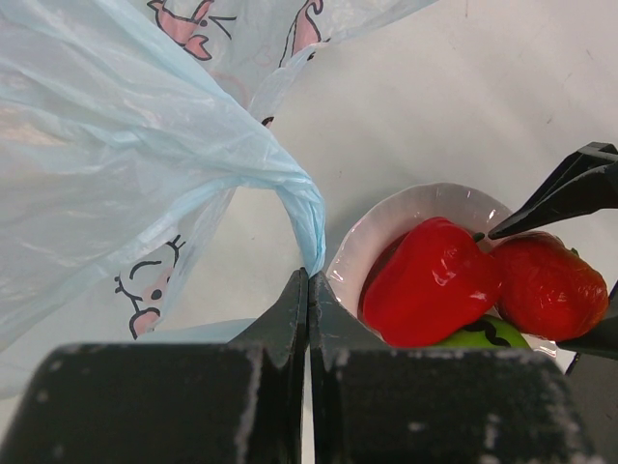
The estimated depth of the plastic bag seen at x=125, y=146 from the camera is 23.7 cm.
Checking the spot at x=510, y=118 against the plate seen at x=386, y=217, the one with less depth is the plate seen at x=386, y=217.
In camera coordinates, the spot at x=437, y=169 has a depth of 33.5 cm.
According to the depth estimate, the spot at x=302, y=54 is 29.1 cm from the camera.
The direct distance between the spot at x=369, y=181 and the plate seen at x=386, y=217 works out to 5.0 cm.
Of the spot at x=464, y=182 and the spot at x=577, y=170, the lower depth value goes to the spot at x=577, y=170.
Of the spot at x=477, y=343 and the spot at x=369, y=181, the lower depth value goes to the spot at x=477, y=343.
